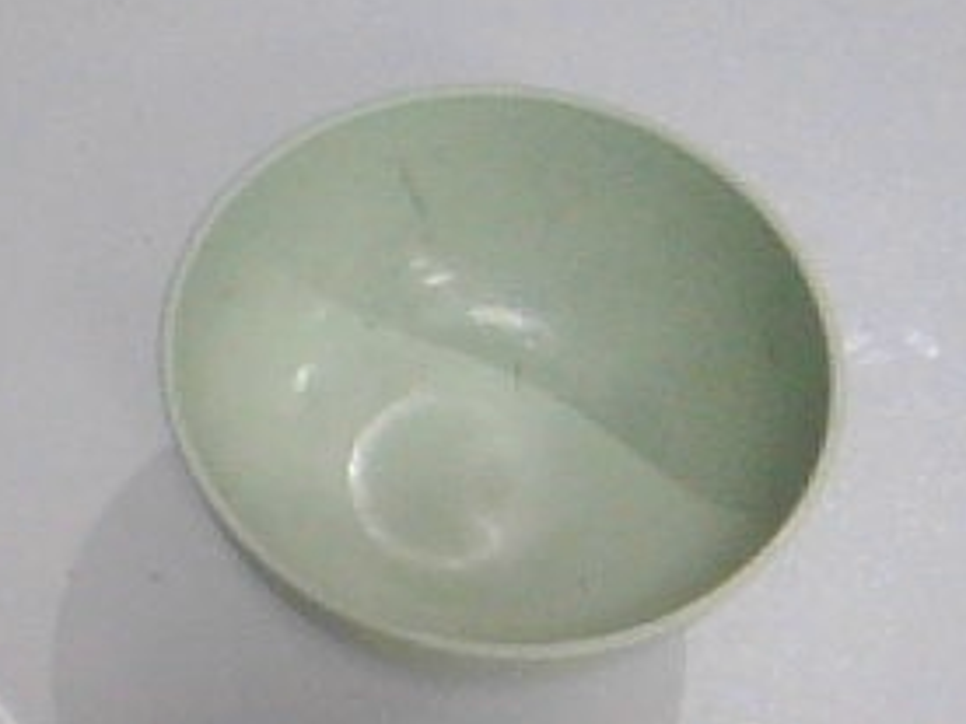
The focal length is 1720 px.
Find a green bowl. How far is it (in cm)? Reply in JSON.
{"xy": [502, 362], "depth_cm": 39.0}
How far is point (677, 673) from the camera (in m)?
0.37
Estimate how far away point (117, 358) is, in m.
0.40
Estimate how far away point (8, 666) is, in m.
0.37
